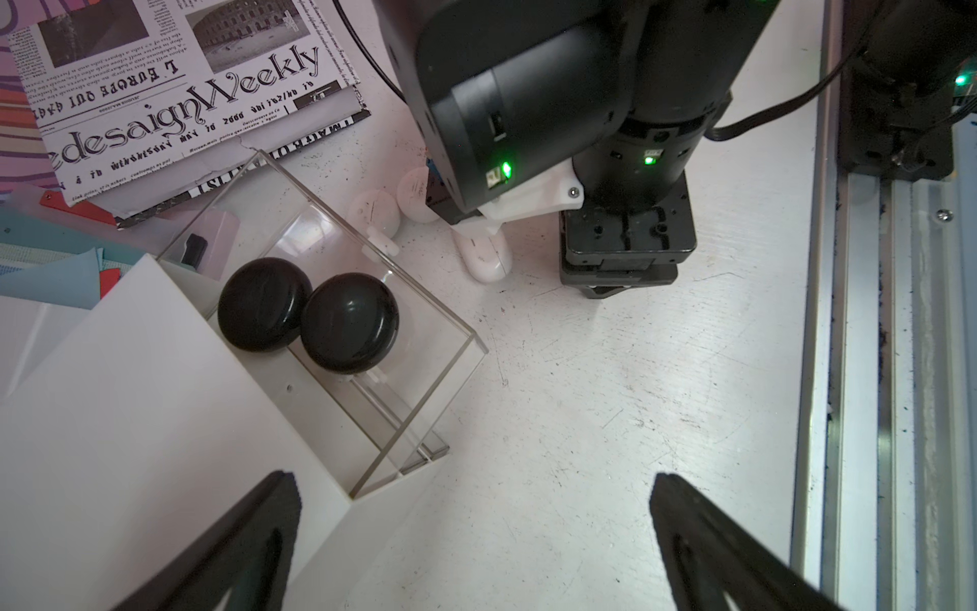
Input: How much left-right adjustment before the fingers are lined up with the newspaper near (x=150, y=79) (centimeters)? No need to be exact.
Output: I'd say 30 centimeters to the left.
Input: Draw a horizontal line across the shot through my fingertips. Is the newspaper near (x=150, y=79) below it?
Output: No.
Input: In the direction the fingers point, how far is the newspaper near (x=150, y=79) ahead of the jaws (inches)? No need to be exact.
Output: 11 inches.
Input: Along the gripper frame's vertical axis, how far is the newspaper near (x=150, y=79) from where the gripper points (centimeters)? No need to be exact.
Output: The gripper should go 11 centimeters up.
